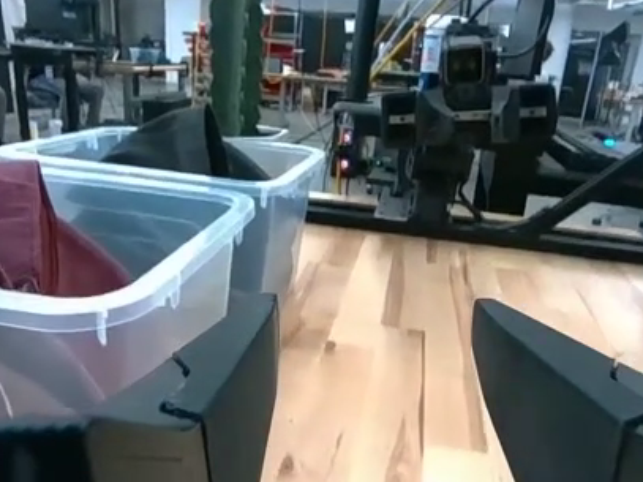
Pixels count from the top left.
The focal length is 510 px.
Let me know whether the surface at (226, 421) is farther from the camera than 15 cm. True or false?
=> false
